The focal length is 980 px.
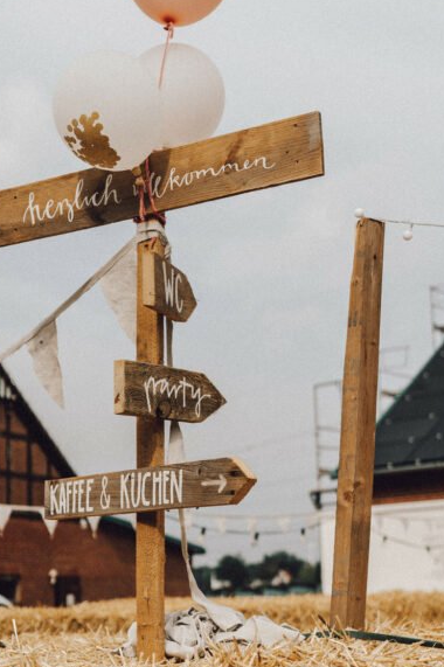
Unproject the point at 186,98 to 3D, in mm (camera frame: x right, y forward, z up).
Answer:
(-154, 4255, 985)

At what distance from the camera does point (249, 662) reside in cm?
261

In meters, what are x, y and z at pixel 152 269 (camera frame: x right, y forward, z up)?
(-0.27, 3.80, 0.24)

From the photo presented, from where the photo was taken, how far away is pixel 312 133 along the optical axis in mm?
3679

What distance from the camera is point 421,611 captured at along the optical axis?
1456 centimetres

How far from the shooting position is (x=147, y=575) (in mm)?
3600

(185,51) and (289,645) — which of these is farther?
(185,51)

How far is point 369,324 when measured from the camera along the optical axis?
390 cm

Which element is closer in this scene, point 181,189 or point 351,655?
point 351,655

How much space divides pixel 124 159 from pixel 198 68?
71 cm

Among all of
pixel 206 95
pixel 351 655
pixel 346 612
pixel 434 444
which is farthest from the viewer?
pixel 434 444

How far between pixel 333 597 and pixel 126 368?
3.95 ft

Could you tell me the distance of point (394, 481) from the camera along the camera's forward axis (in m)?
26.2

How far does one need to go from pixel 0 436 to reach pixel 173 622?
1042 inches

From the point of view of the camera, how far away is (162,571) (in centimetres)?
368

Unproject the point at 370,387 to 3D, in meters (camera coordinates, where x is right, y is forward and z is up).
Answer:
(0.57, 3.81, -0.21)

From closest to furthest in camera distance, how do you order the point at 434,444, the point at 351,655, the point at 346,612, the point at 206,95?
the point at 351,655 → the point at 346,612 → the point at 206,95 → the point at 434,444

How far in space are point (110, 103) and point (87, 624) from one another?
9570 mm

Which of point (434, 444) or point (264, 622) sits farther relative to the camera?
point (434, 444)

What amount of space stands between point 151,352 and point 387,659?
4.86 feet

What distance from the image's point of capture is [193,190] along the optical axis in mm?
3950

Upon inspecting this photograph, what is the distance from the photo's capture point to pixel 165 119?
424 cm

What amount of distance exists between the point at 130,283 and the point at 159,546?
1079 millimetres
